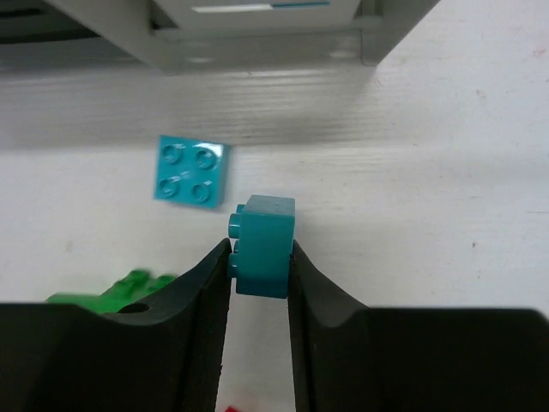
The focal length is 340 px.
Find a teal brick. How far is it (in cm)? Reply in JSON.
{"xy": [266, 225], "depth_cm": 13.2}
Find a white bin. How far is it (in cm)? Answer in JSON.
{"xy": [257, 34], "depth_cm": 16.5}
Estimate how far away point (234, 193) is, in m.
0.181
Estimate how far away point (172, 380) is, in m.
0.063
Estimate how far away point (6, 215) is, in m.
0.190
